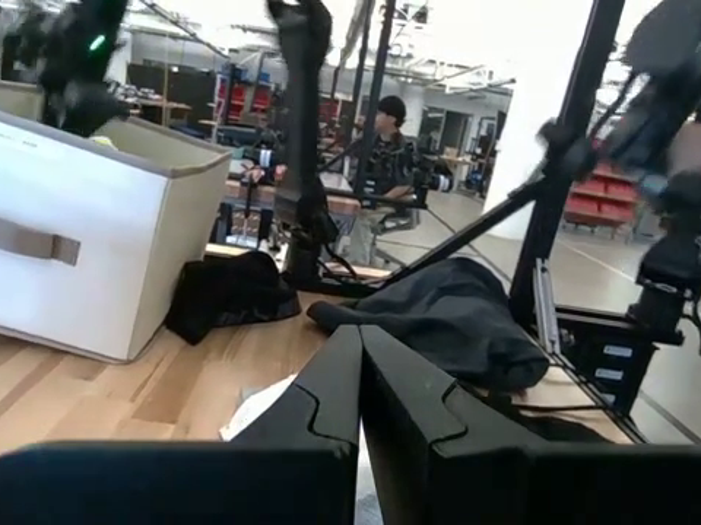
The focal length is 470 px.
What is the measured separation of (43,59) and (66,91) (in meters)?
0.041

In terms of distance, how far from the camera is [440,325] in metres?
0.578

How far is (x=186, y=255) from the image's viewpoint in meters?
0.585

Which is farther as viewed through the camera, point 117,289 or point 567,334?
point 567,334

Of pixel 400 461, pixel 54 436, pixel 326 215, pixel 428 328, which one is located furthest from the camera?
pixel 326 215

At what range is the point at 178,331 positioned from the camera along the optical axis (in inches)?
21.65

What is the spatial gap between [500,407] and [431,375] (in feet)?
1.571

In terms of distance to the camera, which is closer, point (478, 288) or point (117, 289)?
point (117, 289)

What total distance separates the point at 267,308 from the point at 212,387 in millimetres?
188

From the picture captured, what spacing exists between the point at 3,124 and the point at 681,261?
0.951m

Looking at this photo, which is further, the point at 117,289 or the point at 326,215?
the point at 326,215

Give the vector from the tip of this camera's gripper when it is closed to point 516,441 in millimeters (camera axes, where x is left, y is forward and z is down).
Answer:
(-17, -51, 2)

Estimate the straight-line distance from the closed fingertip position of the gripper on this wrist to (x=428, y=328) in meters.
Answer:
0.481

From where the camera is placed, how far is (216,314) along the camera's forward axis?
581 mm

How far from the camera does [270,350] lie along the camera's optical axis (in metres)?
0.553

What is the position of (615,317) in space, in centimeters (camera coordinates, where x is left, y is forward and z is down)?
(-47.7, 88.1, 9.9)

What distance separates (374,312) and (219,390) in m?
0.284

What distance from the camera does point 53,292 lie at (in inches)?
17.38

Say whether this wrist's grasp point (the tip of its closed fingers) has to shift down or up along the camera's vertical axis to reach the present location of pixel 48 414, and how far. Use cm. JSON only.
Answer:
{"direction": "down", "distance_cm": 10.7}

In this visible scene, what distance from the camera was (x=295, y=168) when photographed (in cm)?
68.7

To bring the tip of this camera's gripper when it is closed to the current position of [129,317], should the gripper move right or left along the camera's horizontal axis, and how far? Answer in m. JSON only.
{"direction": "left", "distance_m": 0.224}

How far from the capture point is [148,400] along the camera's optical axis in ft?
1.382

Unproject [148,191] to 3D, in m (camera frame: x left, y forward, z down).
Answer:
(0.184, 0.418, -0.064)

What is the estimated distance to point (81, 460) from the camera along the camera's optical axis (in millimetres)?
32

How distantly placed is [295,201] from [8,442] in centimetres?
45.8

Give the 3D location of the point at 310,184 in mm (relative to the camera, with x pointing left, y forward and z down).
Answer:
(60, 697, -115)

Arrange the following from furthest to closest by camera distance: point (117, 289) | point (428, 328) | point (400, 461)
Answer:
point (428, 328)
point (117, 289)
point (400, 461)
